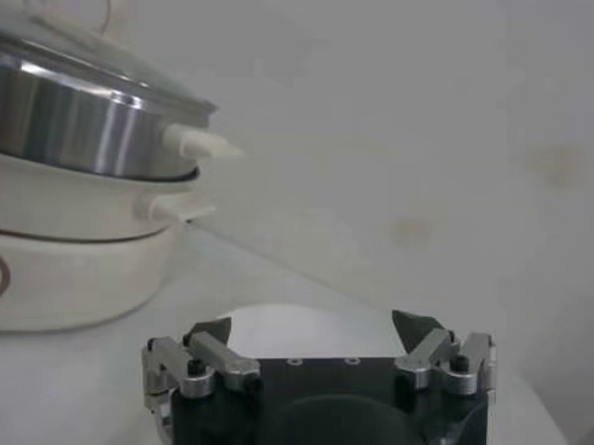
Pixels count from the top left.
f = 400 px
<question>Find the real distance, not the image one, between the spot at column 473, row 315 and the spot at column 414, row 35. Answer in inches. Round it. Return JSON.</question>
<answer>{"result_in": 17}</answer>
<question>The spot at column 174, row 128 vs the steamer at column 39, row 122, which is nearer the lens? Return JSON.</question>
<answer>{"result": "steamer at column 39, row 122"}</answer>
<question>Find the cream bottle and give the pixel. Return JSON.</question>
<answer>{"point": null}</answer>
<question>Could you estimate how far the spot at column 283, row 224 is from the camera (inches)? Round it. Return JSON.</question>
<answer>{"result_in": 27}</answer>
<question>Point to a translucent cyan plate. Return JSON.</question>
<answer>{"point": null}</answer>
